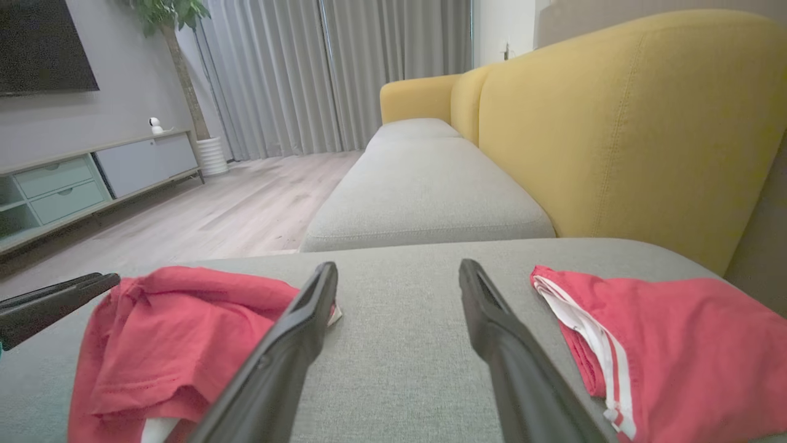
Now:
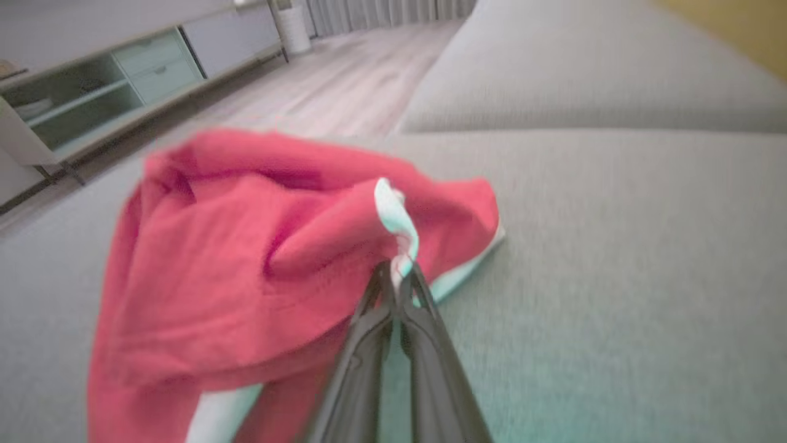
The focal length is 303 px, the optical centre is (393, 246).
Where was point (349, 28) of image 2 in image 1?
[265, 155]
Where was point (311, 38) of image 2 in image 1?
[228, 162]
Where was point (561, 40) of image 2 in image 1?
[410, 183]
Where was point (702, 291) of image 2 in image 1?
[431, 330]
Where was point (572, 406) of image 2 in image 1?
[358, 393]
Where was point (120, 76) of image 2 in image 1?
[18, 198]
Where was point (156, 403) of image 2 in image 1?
[123, 425]
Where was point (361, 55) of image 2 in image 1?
[276, 177]
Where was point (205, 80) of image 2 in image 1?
[114, 200]
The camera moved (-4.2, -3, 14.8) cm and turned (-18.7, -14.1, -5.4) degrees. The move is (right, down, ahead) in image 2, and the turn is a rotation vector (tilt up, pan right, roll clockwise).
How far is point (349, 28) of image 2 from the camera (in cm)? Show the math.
In image 1: (265, 155)
Lens distortion: small
Corrected for the turn = (265, 155) rotated by (18.7, 14.1, 5.4) degrees = (347, 32)
Shift in y = 32 - 28 = 4 px, too small to triangulate
Estimated depth ≈ 338.1 cm
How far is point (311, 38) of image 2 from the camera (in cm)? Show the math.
In image 1: (228, 162)
Lens distortion: small
Corrected for the turn = (228, 162) rotated by (18.7, 14.1, 5.4) degrees = (311, 42)
Shift in y = 42 - 38 = 4 px, too small to triangulate
Estimated depth ≈ 348.0 cm
